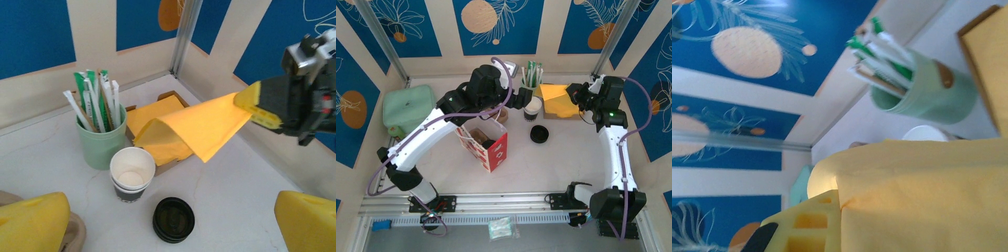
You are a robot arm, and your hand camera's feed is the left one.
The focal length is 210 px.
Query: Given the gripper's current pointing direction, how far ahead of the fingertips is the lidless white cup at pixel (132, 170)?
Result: 32.1 cm
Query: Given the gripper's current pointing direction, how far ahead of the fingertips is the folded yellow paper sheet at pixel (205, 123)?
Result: 16.8 cm
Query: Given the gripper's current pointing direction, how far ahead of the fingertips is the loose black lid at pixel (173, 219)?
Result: 24.9 cm
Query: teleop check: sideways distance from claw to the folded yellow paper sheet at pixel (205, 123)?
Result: right 4.4 cm
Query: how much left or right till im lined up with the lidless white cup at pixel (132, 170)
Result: left 8.8 cm
